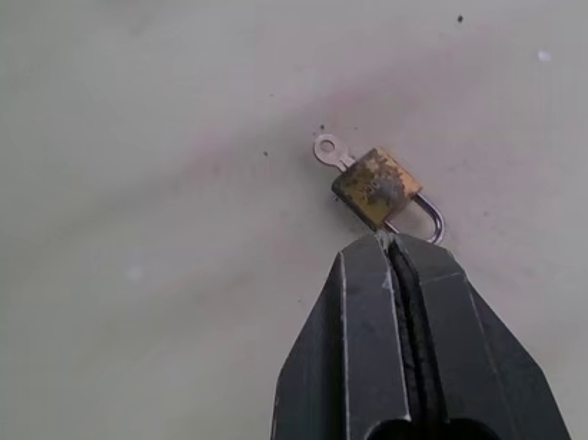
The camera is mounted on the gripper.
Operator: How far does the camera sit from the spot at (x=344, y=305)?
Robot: 7.2 cm
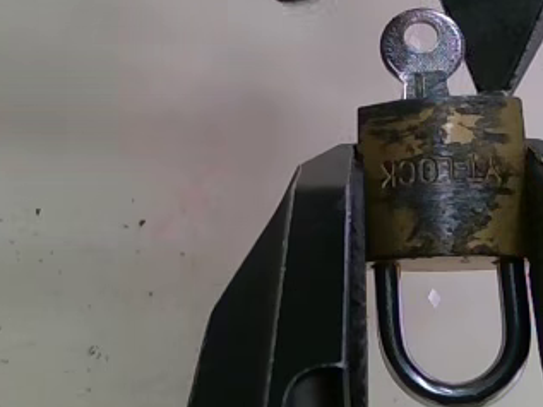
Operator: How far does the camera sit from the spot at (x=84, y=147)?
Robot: 16.2 cm
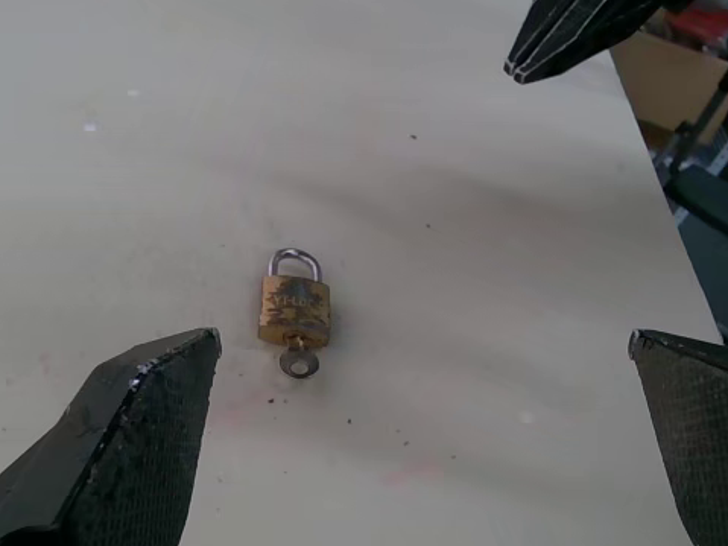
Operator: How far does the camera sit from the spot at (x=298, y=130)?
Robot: 27.9 cm
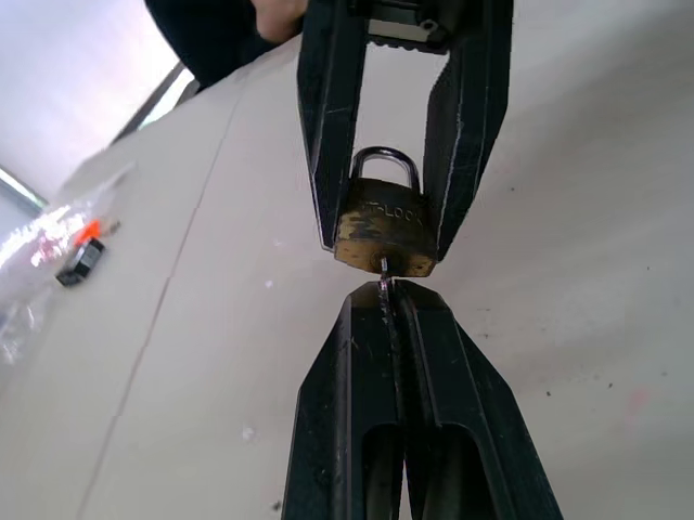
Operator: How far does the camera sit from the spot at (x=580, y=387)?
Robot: 13.5 cm
